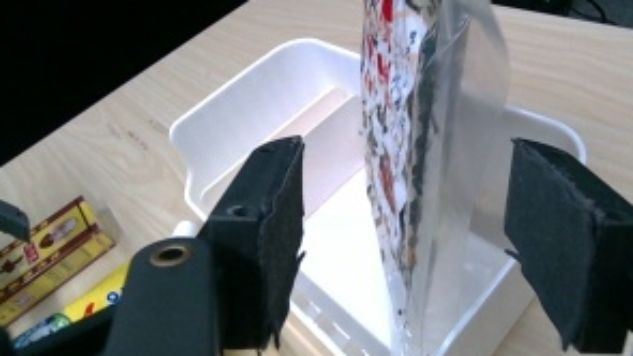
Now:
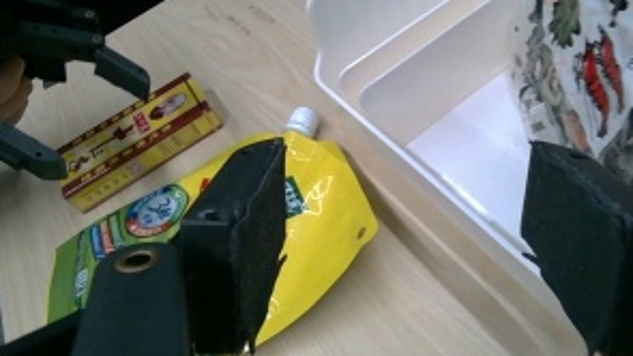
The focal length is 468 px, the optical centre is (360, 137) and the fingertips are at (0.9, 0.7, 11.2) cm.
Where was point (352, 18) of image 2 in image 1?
[217, 137]
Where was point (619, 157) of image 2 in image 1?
[401, 255]
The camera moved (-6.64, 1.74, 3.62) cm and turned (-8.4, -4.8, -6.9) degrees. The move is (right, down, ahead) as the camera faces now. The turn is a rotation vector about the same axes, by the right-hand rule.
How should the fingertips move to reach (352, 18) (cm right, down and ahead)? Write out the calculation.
Match in image 1: (217, 137)
Lens distortion: small
Corrected for the turn = (217, 137) rotated by (8.4, 4.8, 6.9) degrees = (262, 54)
Shift in x = 262 - 352 = -90 px
Pixels from centre = 262 - 360 = -98 px
Depth = (focal length * move right - pixels from centre * move ahead) / shift = (468 * (-6.64) - (-98) * 3.62) / (-90) = (-3107.52 - (-354.76)) / (-90) = -2752.76 / (-90) = 30.6 cm
Right of the camera = (x - centre x) * depth / focal length = (352 - 360) * 30.6 / 468 = -0.5 cm
Down from the camera = (y - centre y) * depth / focal length = (18 - 137) * 30.6 / 468 = -7.8 cm
Offset = (right, down, depth) - fingertips = (-0.5, -7.8, 30.6) - (0.9, 0.7, 11.2) = (-1.4, -8.5, 19.4) cm
Between the fingers? no
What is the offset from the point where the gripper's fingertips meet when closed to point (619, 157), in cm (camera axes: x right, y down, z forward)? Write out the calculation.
Match in image 1: (401, 255)
Lens distortion: small
Corrected for the turn = (401, 255) rotated by (8.4, 4.8, 6.9) degrees = (429, 191)
Shift in x = 429 - 619 = -190 px
Pixels from centre = 429 - 360 = 69 px
Depth = (focal length * move right - pixels from centre * move ahead) / shift = (468 * (-6.64) - 69 * 3.62) / (-190) = (-3107.52 - 249.78) / (-190) = -3357.3 / (-190) = 17.7 cm
Right of the camera = (x - centre x) * depth / focal length = (619 - 360) * 17.7 / 468 = 9.8 cm
Down from the camera = (y - centre y) * depth / focal length = (157 - 137) * 17.7 / 468 = 0.8 cm
Offset = (right, down, depth) - fingertips = (9.8, 0.8, 17.7) - (0.9, 0.7, 11.2) = (8.9, 0.1, 6.5) cm
Between the fingers? no
